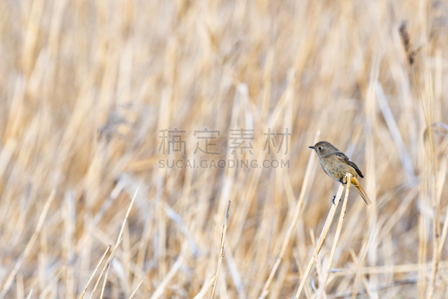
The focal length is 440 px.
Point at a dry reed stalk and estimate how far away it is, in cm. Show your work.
Location: (339, 227)
Opposite edges: (323, 289), (351, 174)
Apparent size = sqrt((351 - 323)^2 + (289 - 174)^2) = 118 px
Physical size ≈ 18.5 cm
Depth = focal length * physical size / apparent size = 440 * 18.5 / 118 = 69.0 cm
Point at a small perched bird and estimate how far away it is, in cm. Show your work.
Location: (339, 166)
Opposite edges: (316, 143), (371, 202)
Apparent size = sqrt((371 - 316)^2 + (202 - 143)^2) = 81 px
Physical size ≈ 14.0 cm
Depth = focal length * physical size / apparent size = 440 * 14.0 / 81 = 76.0 cm
